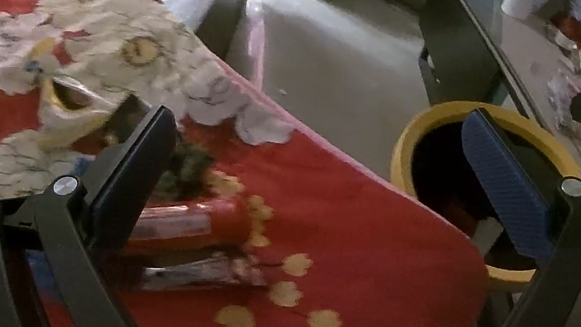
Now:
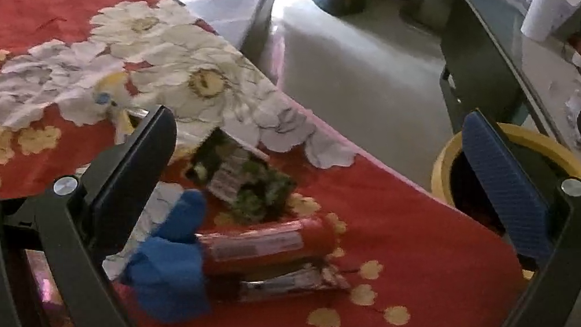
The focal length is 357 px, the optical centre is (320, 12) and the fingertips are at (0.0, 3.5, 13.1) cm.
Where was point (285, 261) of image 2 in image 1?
[190, 247]
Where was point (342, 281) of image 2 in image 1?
[256, 276]
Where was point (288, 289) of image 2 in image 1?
[192, 280]
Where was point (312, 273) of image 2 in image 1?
[222, 264]
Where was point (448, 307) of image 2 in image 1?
[390, 313]
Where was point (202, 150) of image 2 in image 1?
[115, 118]
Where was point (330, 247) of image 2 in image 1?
[245, 235]
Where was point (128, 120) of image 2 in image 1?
[51, 87]
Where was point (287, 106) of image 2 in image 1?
[221, 75]
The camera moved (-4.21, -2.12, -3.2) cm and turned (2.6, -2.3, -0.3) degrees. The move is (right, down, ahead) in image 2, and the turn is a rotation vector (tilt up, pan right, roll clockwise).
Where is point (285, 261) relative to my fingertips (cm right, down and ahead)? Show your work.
Same point in image 1: (190, 247)
Lens distortion: too large to triangulate
Depth: about 17.9 cm
Right of the camera: about -2.2 cm
Down from the camera: about 15.2 cm
Offset = (right, down, depth) - fingertips = (-2.2, 15.2, 17.9) - (0.0, 3.5, 13.1) = (-2.2, 11.7, 4.8) cm
Is that point where the fingertips would close? no
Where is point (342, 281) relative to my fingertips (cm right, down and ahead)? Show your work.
Same point in image 1: (256, 276)
Lens distortion: too large to triangulate
Depth: about 17.4 cm
Right of the camera: about 1.4 cm
Down from the camera: about 16.6 cm
Offset = (right, down, depth) - fingertips = (1.4, 16.6, 17.4) - (0.0, 3.5, 13.1) = (1.4, 13.1, 4.3) cm
Is that point where the fingertips would close? no
